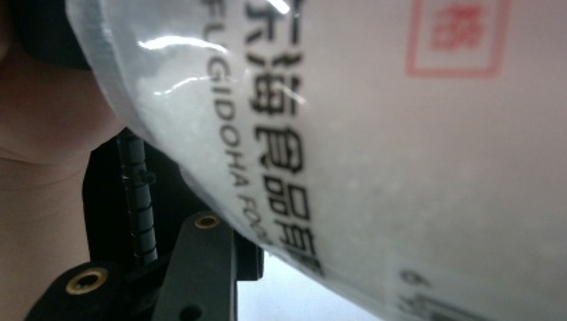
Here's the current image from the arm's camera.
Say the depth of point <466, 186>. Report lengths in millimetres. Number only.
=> 46
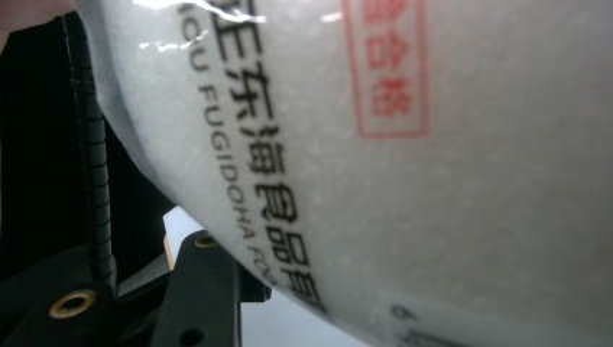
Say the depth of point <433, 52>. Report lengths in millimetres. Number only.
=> 43
